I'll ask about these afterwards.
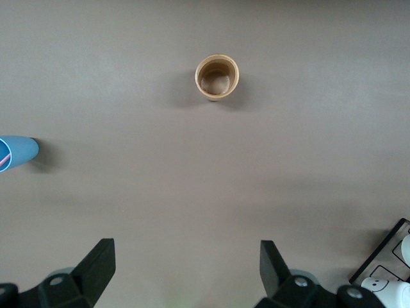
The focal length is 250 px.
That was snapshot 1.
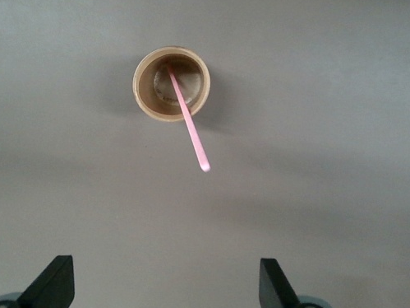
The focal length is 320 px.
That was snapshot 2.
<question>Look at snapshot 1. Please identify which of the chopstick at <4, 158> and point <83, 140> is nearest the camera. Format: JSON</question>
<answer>{"result": "chopstick at <4, 158>"}</answer>
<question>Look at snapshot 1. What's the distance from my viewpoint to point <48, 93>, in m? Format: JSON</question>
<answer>{"result_m": 0.594}</answer>
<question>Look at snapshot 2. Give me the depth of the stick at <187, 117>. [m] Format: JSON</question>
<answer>{"result_m": 0.335}</answer>
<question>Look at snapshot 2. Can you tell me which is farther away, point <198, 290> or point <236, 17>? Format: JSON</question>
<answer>{"result": "point <198, 290>"}</answer>
